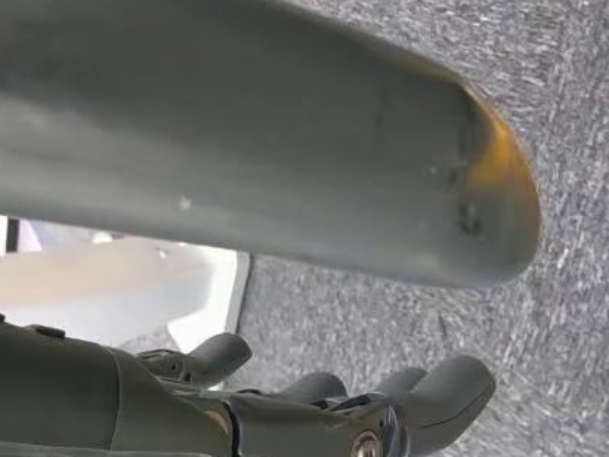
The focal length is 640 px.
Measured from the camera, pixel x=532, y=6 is 71.9 cm away.
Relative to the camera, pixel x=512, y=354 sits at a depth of 75.4 cm.
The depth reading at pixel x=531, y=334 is 73.1 cm.
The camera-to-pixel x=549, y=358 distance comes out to 71.3 cm.
